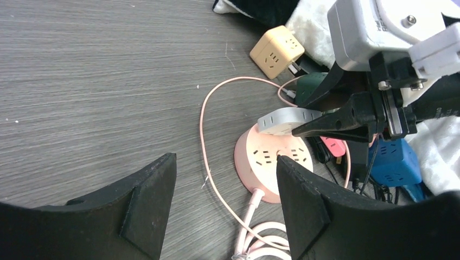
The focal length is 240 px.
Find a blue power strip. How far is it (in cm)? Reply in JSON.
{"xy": [395, 170], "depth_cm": 35.9}
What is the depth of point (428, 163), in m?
0.390
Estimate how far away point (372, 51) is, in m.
0.152
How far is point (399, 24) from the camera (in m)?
0.141
